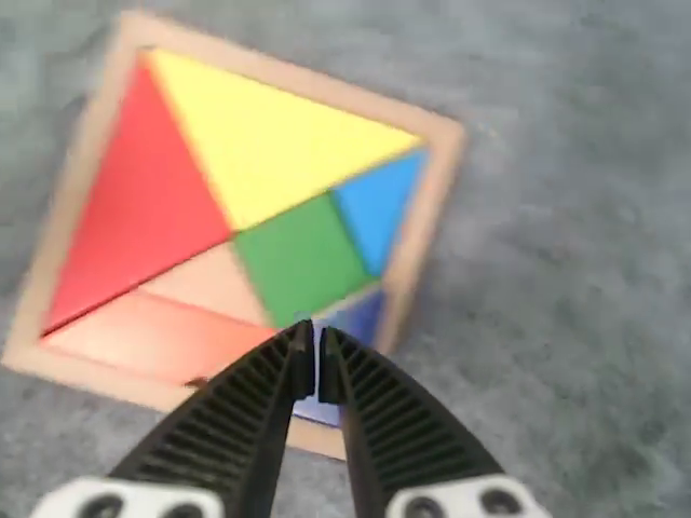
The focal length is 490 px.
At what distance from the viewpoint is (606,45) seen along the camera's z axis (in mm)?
175

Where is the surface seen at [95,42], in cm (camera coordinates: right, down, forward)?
(-8.7, -7.5, 17.5)

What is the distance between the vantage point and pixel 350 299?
170 millimetres

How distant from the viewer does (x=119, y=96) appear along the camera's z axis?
0.553 feet

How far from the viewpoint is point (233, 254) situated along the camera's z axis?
170 millimetres

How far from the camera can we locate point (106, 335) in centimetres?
16.7

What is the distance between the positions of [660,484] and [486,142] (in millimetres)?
136

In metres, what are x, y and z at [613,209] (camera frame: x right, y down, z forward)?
(0.097, -0.015, 0.175)

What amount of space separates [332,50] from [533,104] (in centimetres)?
7.4

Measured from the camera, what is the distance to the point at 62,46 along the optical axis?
0.175 m

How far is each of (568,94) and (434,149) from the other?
0.174 ft

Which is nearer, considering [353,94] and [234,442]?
[234,442]

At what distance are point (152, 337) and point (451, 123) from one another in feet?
0.412

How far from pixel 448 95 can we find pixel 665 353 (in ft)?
0.391

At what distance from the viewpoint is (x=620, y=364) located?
0.174 m

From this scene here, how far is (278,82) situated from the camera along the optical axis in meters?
0.167

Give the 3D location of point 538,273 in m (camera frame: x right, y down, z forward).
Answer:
(0.070, 0.007, 0.174)

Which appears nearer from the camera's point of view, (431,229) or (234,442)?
(234,442)

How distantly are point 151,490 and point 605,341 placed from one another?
0.158 meters

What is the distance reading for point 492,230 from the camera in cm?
17.4
